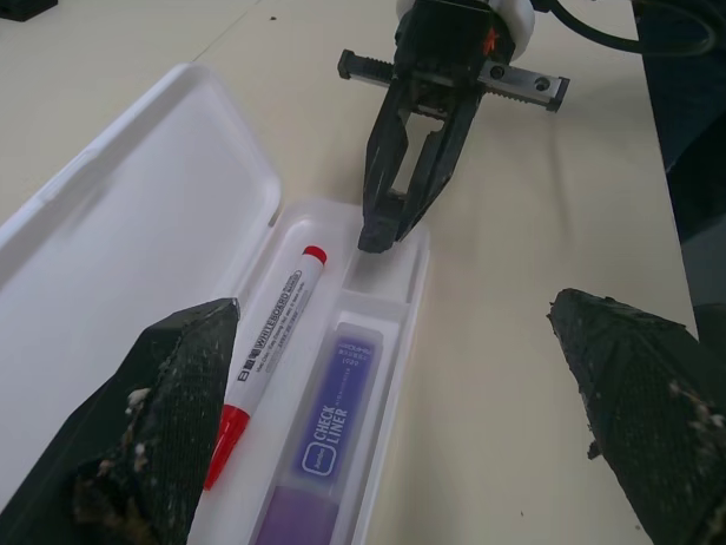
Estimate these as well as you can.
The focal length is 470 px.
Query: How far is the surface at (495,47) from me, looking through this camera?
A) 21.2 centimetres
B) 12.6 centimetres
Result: A)
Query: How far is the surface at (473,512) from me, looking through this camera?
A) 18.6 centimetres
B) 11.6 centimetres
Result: A)
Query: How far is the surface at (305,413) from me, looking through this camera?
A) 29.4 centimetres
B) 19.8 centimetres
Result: B)
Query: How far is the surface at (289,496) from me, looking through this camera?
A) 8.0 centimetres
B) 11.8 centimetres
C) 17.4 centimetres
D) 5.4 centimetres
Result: C)
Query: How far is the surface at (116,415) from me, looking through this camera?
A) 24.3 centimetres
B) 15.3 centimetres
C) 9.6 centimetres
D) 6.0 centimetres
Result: D)
